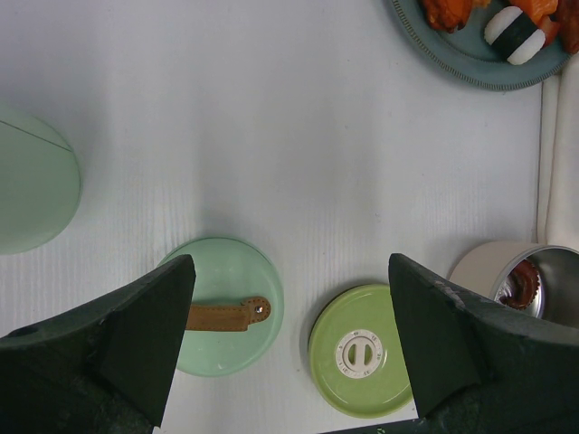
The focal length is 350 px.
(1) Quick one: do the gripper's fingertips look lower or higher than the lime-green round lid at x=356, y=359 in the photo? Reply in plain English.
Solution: The gripper's fingertips are higher in the photo.
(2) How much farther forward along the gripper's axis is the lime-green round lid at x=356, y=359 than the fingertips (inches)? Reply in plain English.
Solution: The axial distance from the jaws to the lime-green round lid at x=356, y=359 is 0.6 inches.
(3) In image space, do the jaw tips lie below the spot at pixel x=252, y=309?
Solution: No.
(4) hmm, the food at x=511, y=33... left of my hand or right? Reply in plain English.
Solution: From the hand's current position, the food at x=511, y=33 is to the right.
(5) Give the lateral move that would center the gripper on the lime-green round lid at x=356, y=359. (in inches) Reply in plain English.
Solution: Seen from the wrist camera, the lime-green round lid at x=356, y=359 is offset from the fingertips by 2.2 inches to the right.
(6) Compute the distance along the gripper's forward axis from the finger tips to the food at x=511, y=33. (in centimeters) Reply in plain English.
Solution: Measured along the approach axis, the fingertips are short of the food at x=511, y=33 by 22.4 centimeters.
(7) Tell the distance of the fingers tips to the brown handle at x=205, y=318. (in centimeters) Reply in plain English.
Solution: The gap from the gripper tips to the brown handle at x=205, y=318 is around 13.0 centimeters.
